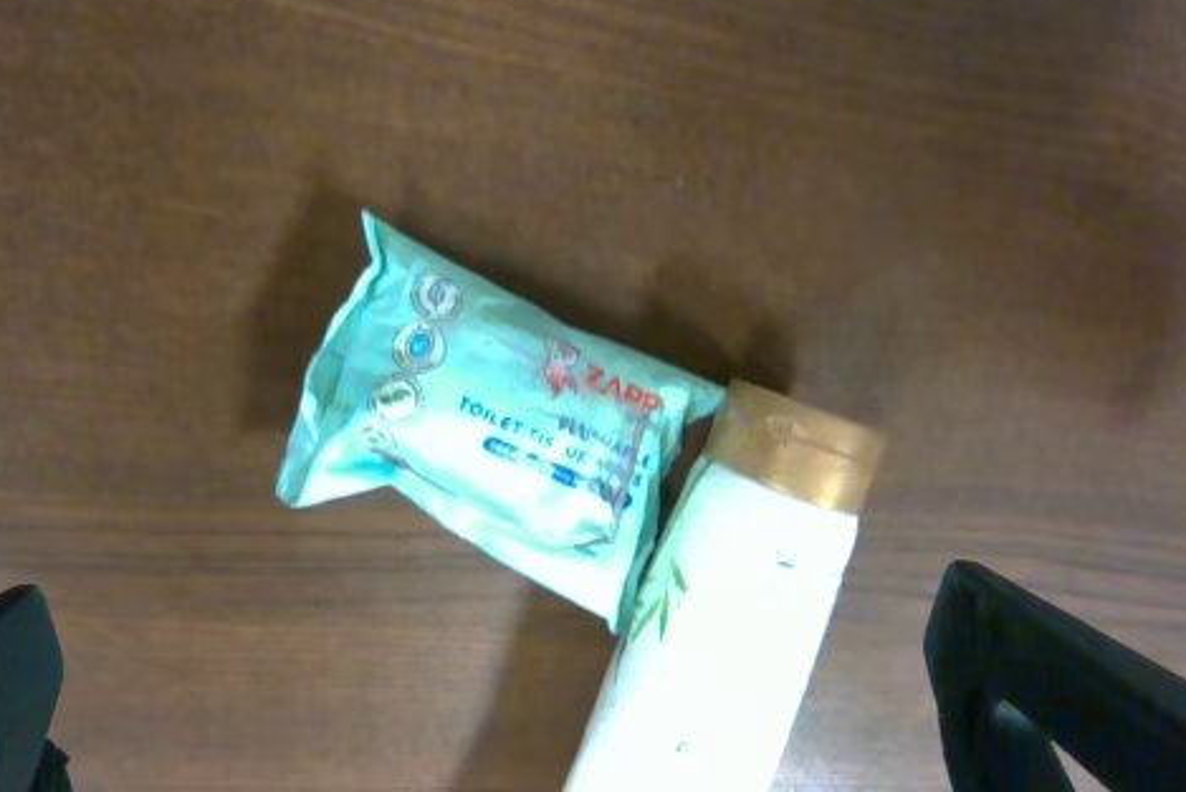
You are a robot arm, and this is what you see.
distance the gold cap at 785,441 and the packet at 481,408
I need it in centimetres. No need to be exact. 9 cm
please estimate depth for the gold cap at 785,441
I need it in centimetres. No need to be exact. 23 cm
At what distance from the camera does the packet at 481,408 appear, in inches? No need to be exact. 9 in
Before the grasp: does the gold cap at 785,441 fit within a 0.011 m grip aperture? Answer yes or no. no
